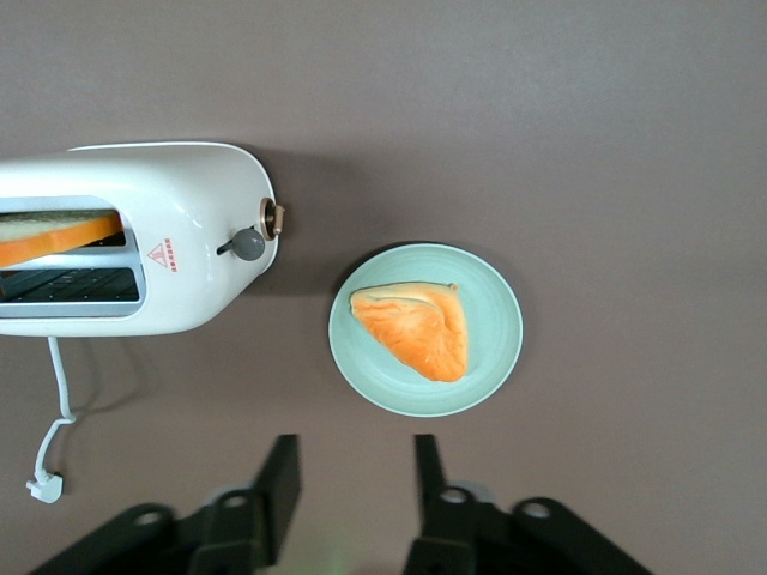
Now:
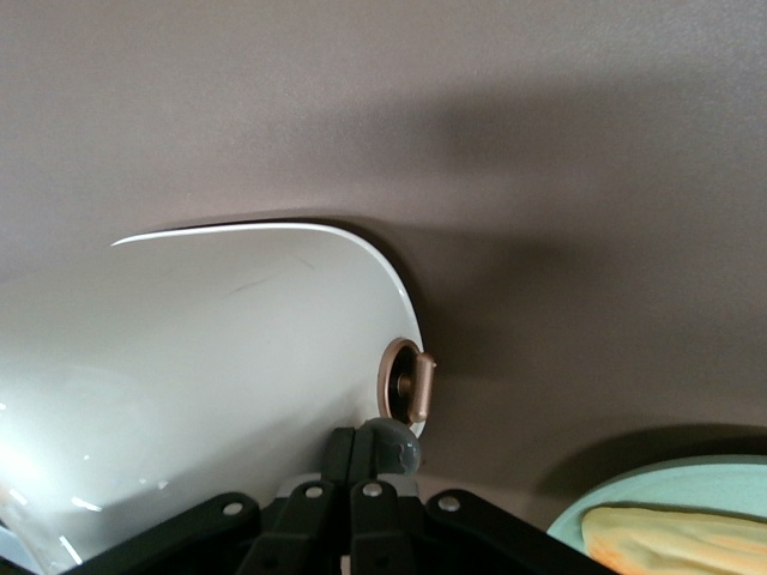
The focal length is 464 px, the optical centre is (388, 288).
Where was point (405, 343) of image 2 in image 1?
[269, 199]
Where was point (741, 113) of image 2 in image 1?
[398, 113]
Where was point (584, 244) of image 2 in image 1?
[348, 162]
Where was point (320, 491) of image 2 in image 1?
on the gripper
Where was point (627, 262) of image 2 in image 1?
[365, 170]
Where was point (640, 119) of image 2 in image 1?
[367, 111]
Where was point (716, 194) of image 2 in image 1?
[393, 143]
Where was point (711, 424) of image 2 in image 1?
[399, 242]
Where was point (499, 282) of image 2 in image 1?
[312, 179]
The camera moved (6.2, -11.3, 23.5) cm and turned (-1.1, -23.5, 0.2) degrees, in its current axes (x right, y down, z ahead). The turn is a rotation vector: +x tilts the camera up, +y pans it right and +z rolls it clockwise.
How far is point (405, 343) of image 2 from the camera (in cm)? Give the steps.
In image 1: (269, 199)
Lens distortion: small
Without the rotation = (269, 199) rotated by (1.1, 23.5, -0.2) degrees = (462, 191)
Disparity in y = 191 - 343 = -152 px
Pixels from centre = 191 - 288 = -97 px
Depth = (focal length * move down - pixels from centre * move ahead) / disparity = (464 * (-11.3) - (-97) * 23.5) / (-152) = (-5243.2 - (-2279.5)) / (-152) = -2963.7 / (-152) = 19.5 cm
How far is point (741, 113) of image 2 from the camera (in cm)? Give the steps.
In image 1: (398, 113)
Lens distortion: small
Without the rotation = (398, 113) rotated by (1.1, 23.5, -0.2) degrees = (602, 84)
Disparity in x = 602 - 741 = -139 px
Pixels from centre = 602 - 388 = 214 px
Depth = (focal length * move right - pixels from centre * move ahead) / disparity = (464 * 6.2 - 214 * 23.5) / (-139) = (2876.8 - 5029) / (-139) = -2152.2 / (-139) = 15.5 cm
